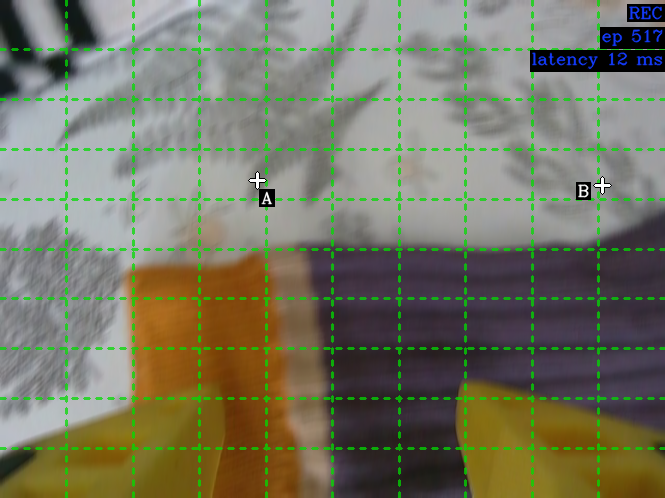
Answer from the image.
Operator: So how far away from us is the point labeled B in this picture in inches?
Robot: 5.3 inches
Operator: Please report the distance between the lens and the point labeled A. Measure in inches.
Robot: 5.3 inches
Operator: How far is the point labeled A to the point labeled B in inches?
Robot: 4.5 inches
